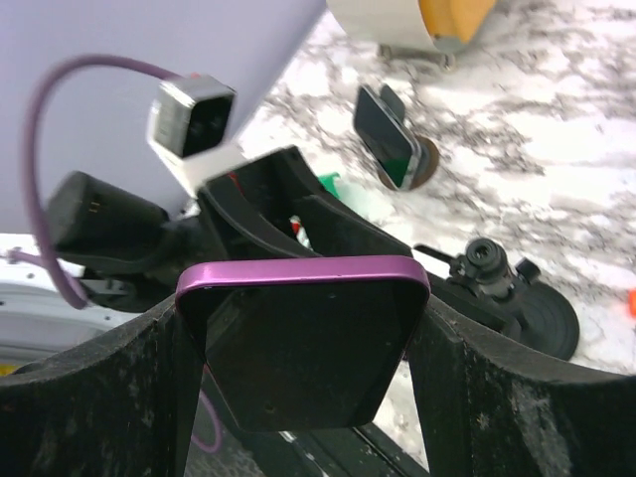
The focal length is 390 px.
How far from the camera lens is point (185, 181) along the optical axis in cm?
23.3

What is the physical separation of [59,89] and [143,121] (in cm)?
13.8

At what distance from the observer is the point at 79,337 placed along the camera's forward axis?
0.776 m

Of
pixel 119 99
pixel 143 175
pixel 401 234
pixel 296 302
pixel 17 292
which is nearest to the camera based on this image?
pixel 296 302

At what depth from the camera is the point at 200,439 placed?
58.2 cm

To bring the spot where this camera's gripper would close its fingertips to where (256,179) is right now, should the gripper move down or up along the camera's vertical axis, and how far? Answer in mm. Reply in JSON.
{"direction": "up", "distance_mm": 60}

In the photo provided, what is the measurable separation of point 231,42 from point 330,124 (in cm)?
27.6

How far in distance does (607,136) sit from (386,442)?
457mm

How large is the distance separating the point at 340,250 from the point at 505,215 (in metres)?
0.313

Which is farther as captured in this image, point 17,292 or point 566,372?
point 17,292

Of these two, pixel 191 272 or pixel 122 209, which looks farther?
pixel 122 209

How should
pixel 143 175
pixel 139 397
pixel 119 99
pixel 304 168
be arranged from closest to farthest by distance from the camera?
pixel 139 397
pixel 304 168
pixel 119 99
pixel 143 175

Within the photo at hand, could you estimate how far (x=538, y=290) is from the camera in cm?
43.4

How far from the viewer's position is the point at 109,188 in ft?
0.843

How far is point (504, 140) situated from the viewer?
528 millimetres

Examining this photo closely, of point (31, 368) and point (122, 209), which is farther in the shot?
point (122, 209)

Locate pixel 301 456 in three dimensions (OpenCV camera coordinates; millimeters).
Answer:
(-25, 280, 503)

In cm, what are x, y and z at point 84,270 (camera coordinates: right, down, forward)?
(-19.8, 2.5, 32.4)

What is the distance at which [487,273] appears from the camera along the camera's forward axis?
0.238 m

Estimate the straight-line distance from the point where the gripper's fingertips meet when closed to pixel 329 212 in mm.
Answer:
122

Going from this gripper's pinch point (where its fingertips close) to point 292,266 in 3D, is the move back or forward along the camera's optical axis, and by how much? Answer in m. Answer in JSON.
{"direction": "back", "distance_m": 0.043}

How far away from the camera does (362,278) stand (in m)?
0.104

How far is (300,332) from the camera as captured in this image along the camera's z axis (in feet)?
0.402

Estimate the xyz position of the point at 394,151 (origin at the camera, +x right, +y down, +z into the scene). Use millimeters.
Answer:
(92, -113, 490)

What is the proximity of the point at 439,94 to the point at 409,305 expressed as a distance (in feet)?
1.873

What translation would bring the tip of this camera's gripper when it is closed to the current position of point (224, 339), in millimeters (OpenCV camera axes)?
(-25, 12, -26)

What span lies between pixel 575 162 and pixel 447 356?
1.610ft
